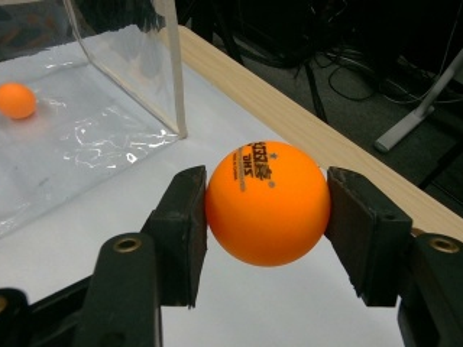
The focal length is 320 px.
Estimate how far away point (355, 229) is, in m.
0.08
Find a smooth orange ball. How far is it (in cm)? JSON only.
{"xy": [15, 100], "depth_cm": 35.1}
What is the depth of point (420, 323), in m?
0.06
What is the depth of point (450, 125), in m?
1.55
